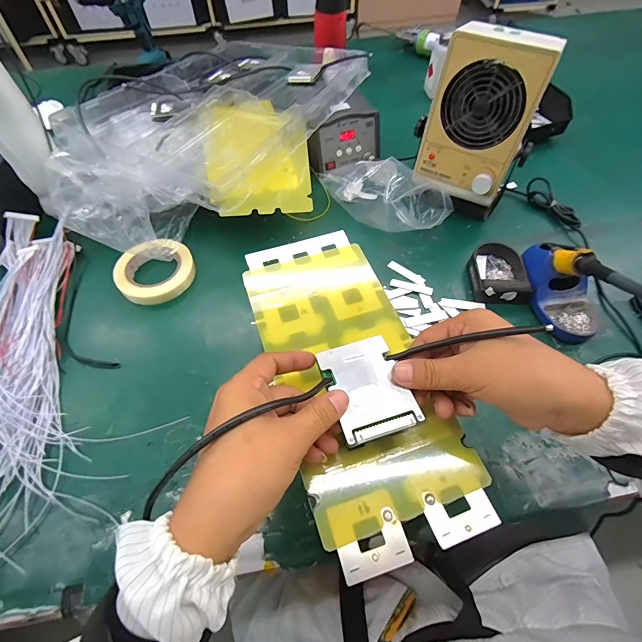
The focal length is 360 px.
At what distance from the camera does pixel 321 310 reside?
1.225ft

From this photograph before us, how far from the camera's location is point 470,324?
275mm

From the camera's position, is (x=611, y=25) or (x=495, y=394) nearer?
(x=495, y=394)

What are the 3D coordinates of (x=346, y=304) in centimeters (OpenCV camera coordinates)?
(2.7, -1.7, 37.7)

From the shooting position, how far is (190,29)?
7.023 feet

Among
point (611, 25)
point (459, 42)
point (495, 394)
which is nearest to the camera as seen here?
point (495, 394)

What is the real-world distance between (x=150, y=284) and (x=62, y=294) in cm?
12.7

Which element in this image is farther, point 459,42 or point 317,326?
point 459,42

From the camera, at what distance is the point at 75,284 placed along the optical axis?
55.8 centimetres

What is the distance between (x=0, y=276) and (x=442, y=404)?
683 mm

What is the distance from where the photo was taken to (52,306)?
0.527 m

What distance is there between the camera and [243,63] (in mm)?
755

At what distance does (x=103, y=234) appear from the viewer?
1.712ft

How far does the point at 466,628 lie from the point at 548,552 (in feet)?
0.610

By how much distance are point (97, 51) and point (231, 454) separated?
2857 millimetres

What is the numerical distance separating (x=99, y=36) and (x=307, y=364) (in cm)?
274.3

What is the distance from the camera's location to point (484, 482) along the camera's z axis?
0.922 feet

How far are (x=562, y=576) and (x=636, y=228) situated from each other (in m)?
0.537

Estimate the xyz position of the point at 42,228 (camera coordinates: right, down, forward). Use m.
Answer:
(-0.456, -0.152, 0.596)

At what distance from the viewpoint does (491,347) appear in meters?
0.252

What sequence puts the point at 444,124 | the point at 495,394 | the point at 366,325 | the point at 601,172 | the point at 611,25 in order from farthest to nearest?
1. the point at 611,25
2. the point at 601,172
3. the point at 444,124
4. the point at 366,325
5. the point at 495,394

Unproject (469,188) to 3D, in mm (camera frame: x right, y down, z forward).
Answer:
(238, -212, 585)
